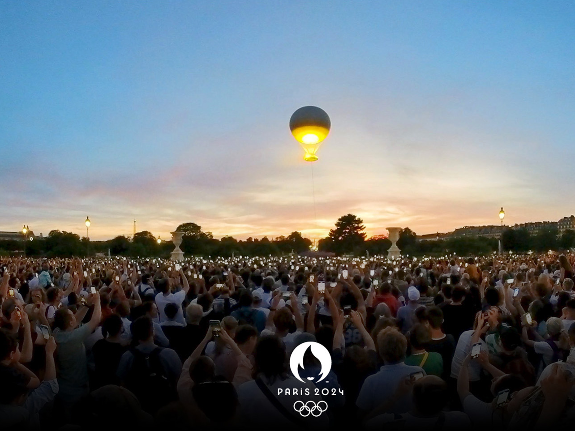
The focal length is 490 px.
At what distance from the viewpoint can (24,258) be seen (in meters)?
40.8

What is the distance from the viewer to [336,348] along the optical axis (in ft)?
16.6

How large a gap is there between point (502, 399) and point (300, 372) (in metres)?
1.58

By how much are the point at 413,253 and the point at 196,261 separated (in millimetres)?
33637

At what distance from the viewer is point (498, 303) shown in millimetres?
6796

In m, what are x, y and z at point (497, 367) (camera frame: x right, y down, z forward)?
(1.87, 1.36, 4.33)

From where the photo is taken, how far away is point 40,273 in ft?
53.9

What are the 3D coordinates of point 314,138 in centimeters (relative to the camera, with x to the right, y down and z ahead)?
(75, -213, 1376)

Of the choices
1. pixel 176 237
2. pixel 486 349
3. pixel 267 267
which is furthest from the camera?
pixel 176 237

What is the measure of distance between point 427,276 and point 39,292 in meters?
9.96

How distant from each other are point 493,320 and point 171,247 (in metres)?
68.8

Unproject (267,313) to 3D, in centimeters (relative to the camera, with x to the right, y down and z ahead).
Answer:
(-31, 151, 765)

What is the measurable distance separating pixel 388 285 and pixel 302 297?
1558 mm

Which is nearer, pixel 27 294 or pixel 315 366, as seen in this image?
pixel 315 366

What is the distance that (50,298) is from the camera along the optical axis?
759 centimetres

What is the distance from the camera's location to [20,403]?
3632 mm

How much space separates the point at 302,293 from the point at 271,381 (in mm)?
5897

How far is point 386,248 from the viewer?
229 feet

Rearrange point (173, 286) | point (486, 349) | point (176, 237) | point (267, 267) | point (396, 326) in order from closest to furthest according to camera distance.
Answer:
1. point (486, 349)
2. point (396, 326)
3. point (173, 286)
4. point (267, 267)
5. point (176, 237)

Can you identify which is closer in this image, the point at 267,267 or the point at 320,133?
the point at 320,133

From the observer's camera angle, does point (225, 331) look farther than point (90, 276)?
No

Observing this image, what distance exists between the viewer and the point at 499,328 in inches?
199

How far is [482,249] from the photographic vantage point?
192 ft
